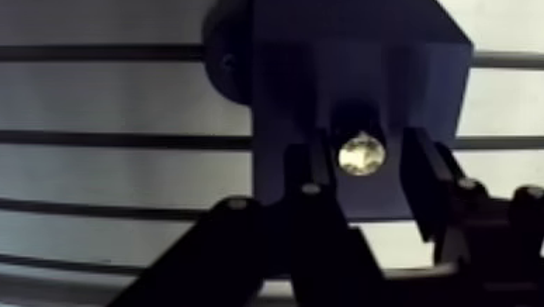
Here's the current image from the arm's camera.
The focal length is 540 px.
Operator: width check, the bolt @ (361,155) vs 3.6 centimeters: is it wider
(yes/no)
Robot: no
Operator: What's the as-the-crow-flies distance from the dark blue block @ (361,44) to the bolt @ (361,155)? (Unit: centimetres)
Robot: Close to 3.7 centimeters.
